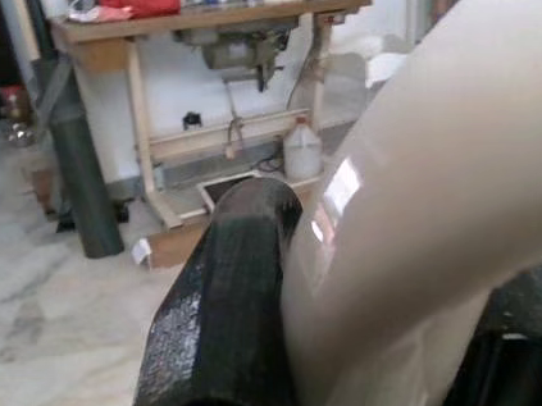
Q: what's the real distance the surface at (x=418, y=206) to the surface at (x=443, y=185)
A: 0.4 centimeters
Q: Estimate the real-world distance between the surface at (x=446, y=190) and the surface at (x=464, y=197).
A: 0.2 centimeters
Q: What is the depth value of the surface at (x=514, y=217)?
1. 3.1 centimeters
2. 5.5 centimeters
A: 2. 5.5 centimeters
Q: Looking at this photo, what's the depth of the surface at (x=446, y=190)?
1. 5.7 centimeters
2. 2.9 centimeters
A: 1. 5.7 centimeters
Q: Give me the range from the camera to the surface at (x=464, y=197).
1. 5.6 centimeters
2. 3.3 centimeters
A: 1. 5.6 centimeters
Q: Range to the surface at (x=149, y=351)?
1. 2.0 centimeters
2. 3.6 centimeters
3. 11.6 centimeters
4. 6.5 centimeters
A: 4. 6.5 centimeters
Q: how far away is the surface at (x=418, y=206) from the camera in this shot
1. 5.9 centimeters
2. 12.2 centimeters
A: 1. 5.9 centimeters
